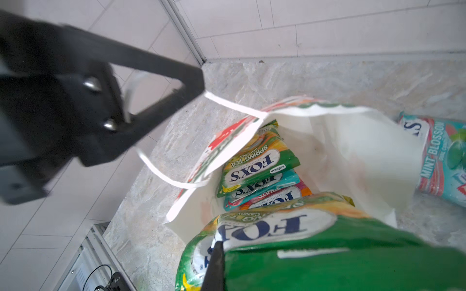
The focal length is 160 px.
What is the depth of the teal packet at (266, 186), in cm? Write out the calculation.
Physical size ~ 13.0 cm
Opposite edges: (224, 203), (297, 174)
Apparent size = sqrt((297 - 224)**2 + (203 - 174)**2) = 79 px
Distance = focal length * physical size / apparent size = 160 * 13.0 / 79 = 26.3 cm
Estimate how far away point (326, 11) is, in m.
0.373
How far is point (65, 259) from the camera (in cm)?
54.9
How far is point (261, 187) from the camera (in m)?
0.273
